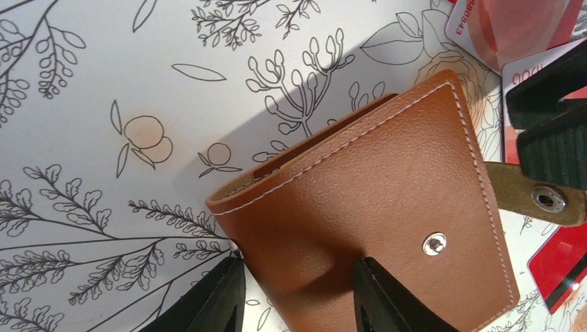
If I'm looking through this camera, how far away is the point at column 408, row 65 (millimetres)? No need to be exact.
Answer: About 105 millimeters
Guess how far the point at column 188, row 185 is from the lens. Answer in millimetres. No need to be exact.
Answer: About 86 millimeters
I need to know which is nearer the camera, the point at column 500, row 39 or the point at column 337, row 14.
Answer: The point at column 337, row 14
